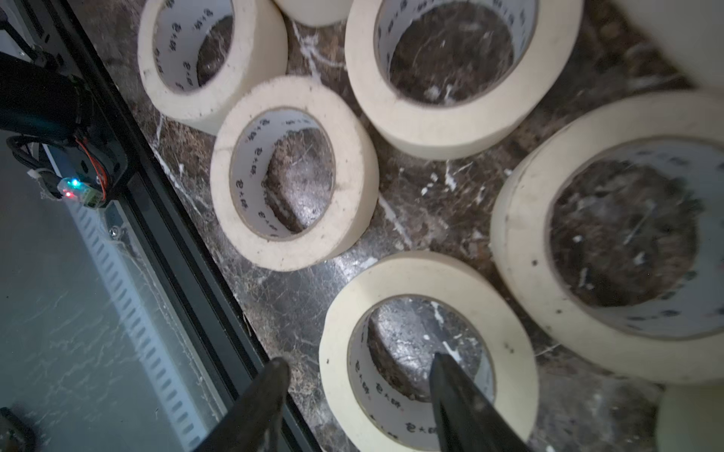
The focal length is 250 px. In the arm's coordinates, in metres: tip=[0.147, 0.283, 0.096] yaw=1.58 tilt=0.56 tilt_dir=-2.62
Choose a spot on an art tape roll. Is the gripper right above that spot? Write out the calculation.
Art tape roll: at (177, 22)
Where the gripper would land: (397, 304)
Gap right in the image ~ -0.175 m
Gap up in the image ~ 0.203 m
Image right, in the arm's axes = (cos(yaw), sin(yaw)) = (cos(1.58), sin(1.58)) = (-0.009, 1.000)
Image up, in the arm's axes = (-sin(yaw), cos(yaw)) = (-1.000, -0.009)
Move = gap right * image right + gap up * image up = -0.175 * (-0.009, 1.000) + 0.203 * (-1.000, -0.009) = (-0.201, -0.177) m
Target = tip + move = (0.147, 0.283) + (-0.201, -0.177) = (-0.054, 0.106) m
Length of the move = sqrt((-0.201)**2 + (-0.177)**2) = 0.268 m
Lined up (within 0.02 m)? 0.268 >= 0.02, so no
